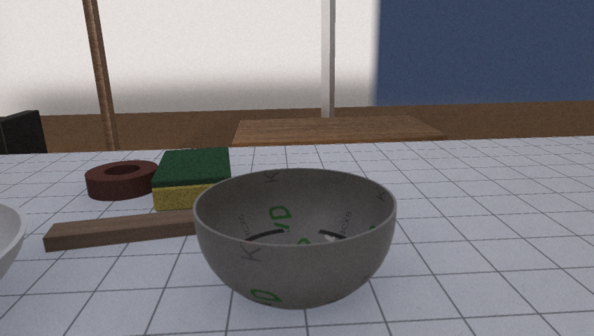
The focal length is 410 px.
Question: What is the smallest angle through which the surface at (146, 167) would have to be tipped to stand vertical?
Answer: Approx. 90°.

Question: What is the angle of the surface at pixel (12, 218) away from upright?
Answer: Approx. 20°.

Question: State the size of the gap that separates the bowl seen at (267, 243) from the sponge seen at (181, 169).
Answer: Approx. 7 cm.

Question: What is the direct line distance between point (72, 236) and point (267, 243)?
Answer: Approx. 13 cm.

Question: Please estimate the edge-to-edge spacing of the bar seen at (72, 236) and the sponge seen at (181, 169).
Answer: Approx. 2 cm.

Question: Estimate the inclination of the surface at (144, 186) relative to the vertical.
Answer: Approx. 0°.

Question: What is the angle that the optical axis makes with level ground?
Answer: Approx. 18°.

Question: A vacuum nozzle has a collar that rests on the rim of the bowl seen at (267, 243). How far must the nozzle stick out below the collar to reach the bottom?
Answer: Approx. 5 cm.

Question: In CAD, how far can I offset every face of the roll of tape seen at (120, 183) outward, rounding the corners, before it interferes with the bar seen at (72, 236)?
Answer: Approx. 6 cm.

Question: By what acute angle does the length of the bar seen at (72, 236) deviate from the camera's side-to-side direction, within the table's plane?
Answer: Approx. 13°.

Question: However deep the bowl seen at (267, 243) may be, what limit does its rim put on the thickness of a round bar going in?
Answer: Approx. 11 cm.

